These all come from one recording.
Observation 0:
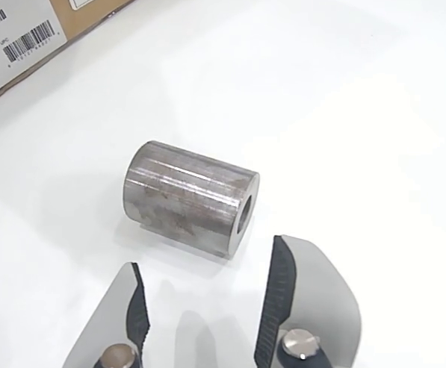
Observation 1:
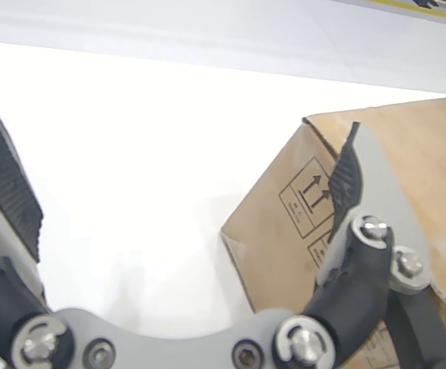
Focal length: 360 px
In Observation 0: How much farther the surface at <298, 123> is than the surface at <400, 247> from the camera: thirty-eight millimetres.
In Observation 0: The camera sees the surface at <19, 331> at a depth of one hundred fifty-seven millimetres.
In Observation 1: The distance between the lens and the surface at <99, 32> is one thousand three hundred sixty-nine millimetres.
